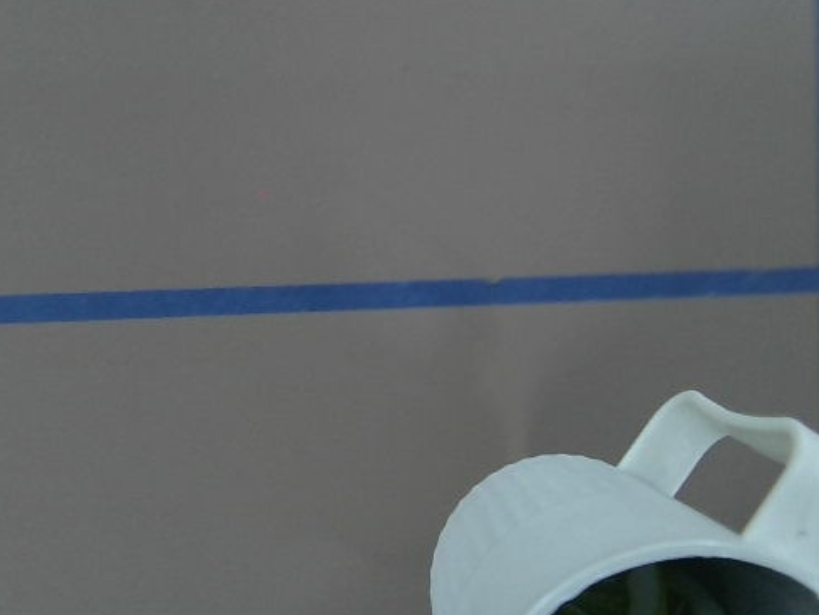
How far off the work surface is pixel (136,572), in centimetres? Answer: About 0.0 centimetres
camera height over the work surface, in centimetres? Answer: About 28.4 centimetres
